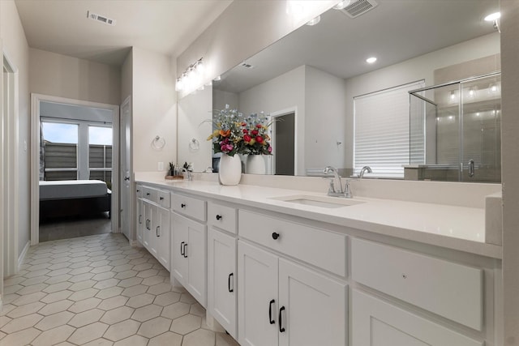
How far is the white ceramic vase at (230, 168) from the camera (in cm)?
219.7
